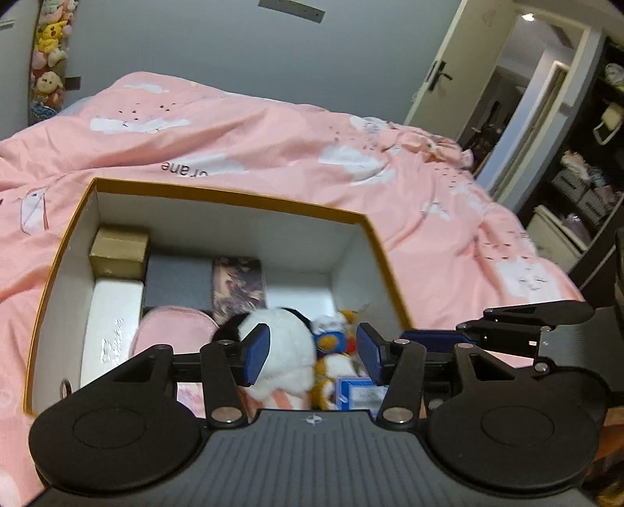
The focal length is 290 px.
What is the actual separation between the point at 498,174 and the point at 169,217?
3402 millimetres

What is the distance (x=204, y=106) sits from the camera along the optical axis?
55.3cm

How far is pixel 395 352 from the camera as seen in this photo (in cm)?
10.7

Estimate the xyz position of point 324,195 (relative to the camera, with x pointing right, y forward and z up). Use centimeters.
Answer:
(1.8, 50.0, 11.2)

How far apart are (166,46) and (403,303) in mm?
1851

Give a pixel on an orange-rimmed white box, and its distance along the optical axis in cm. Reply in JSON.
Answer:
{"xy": [234, 195], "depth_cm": 26.7}

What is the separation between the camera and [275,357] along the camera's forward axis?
0.709ft

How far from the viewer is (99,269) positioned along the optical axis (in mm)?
230

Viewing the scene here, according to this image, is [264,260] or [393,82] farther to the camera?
[393,82]

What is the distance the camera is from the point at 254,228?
0.30m

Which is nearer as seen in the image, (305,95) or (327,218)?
(327,218)

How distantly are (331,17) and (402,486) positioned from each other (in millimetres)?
2029

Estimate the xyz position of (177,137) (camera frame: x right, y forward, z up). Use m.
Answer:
(-0.234, 0.429, 0.210)

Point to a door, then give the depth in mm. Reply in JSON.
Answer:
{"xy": [437, 78], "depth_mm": 1575}

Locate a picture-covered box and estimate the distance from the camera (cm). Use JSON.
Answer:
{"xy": [238, 285], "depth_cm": 30.6}

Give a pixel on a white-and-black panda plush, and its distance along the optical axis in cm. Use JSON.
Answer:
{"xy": [285, 351], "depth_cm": 22.2}

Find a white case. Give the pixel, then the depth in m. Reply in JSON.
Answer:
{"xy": [113, 320], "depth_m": 0.219}

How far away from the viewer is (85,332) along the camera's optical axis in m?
0.20

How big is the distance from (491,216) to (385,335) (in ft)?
2.34

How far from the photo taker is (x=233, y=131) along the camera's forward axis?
497mm

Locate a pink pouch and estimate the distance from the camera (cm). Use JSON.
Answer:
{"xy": [172, 332], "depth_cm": 21.8}

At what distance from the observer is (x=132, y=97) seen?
23.28 inches

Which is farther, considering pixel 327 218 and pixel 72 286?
pixel 327 218
